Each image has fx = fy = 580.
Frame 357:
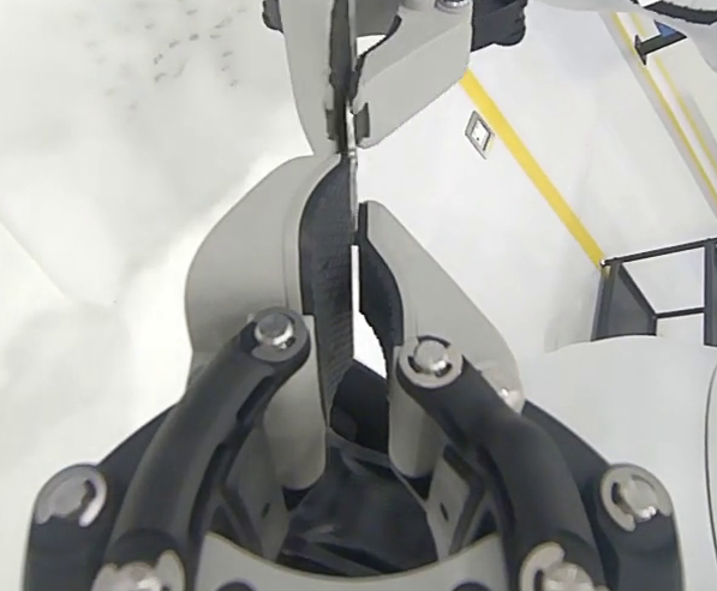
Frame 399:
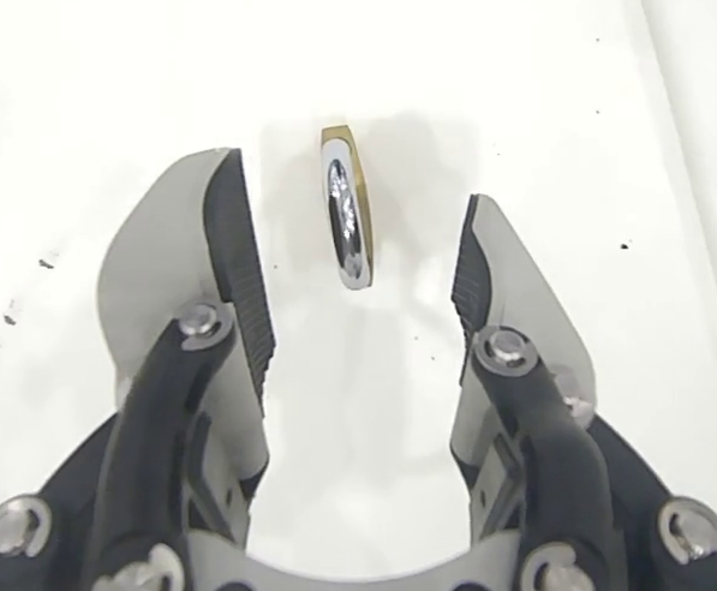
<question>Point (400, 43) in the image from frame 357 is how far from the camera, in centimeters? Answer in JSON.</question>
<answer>{"value_cm": 14.6}</answer>
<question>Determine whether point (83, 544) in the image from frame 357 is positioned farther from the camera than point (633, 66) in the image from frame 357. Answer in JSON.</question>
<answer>{"value": false}</answer>
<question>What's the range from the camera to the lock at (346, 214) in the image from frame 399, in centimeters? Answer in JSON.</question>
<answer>{"value_cm": 12.3}</answer>
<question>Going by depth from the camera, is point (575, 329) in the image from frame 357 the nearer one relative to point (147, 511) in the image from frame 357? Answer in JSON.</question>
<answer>{"value": false}</answer>
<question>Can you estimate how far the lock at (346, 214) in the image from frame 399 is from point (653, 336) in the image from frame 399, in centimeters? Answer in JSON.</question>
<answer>{"value_cm": 13.2}</answer>
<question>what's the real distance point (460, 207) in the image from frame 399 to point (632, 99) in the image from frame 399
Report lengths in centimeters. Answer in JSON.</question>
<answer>{"value_cm": 6.5}</answer>
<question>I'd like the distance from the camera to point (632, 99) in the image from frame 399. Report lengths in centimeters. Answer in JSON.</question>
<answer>{"value_cm": 17.6}</answer>
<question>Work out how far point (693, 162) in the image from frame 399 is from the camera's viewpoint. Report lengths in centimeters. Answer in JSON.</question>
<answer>{"value_cm": 18.1}</answer>
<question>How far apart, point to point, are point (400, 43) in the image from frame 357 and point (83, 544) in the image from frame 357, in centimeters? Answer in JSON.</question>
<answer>{"value_cm": 12.9}</answer>
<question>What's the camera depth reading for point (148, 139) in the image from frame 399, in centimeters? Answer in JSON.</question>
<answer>{"value_cm": 17.9}</answer>
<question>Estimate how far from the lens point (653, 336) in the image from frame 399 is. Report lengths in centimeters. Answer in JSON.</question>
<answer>{"value_cm": 19.8}</answer>
